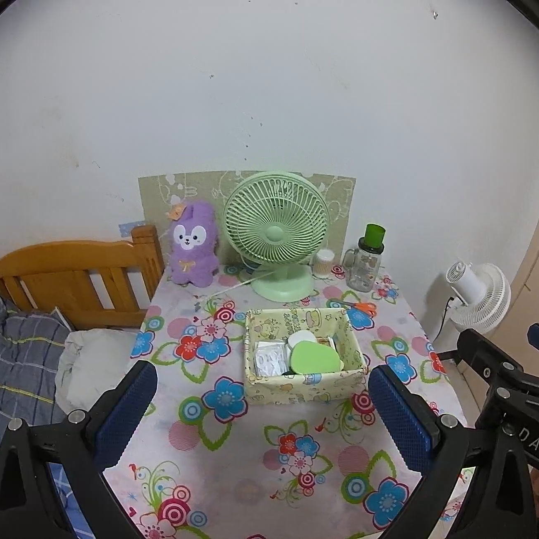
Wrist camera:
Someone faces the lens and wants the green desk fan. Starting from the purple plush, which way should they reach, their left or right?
left
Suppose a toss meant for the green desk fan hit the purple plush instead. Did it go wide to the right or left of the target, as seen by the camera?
left
